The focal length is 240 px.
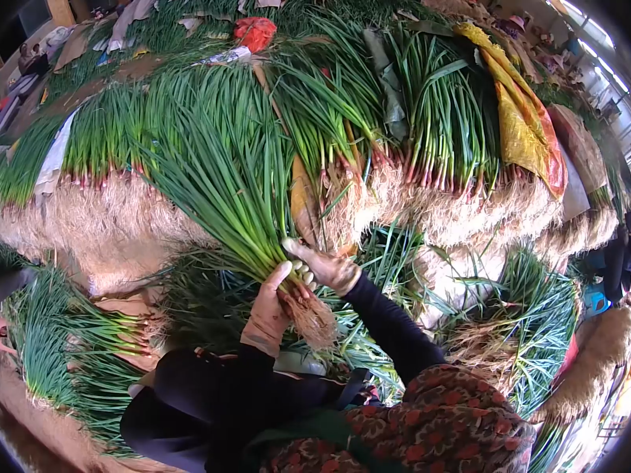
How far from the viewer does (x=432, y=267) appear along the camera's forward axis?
0.63m

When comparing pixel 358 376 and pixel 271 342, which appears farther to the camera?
pixel 358 376

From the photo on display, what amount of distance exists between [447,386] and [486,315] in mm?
562

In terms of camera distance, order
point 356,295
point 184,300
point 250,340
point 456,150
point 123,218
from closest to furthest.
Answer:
point 250,340 → point 356,295 → point 456,150 → point 123,218 → point 184,300

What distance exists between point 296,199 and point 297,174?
67 mm

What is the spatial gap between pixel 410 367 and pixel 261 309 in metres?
0.27

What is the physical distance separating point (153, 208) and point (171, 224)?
64 mm

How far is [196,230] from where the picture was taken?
52.0 centimetres

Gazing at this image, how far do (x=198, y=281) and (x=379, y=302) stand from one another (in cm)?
49.9

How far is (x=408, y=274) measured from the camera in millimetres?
689

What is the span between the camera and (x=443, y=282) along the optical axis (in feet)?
2.06

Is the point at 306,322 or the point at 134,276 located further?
the point at 134,276

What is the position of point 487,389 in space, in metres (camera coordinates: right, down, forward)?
(0.185, 0.163, 0.170)

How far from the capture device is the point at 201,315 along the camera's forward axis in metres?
0.60

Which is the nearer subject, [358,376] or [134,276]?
[358,376]

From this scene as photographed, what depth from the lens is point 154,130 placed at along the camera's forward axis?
0.49 metres

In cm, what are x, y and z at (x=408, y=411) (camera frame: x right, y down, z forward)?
(9.8, 18.2, 18.9)

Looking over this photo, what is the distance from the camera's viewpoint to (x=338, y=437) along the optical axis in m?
0.21

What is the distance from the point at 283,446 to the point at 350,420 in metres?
0.09

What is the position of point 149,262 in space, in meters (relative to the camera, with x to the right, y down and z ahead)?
(-0.562, 0.087, 0.683)

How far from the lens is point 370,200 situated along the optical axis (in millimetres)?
524

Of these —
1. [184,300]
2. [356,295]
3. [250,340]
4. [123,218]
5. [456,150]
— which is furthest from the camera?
[184,300]

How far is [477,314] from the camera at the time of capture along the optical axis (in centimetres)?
62.4
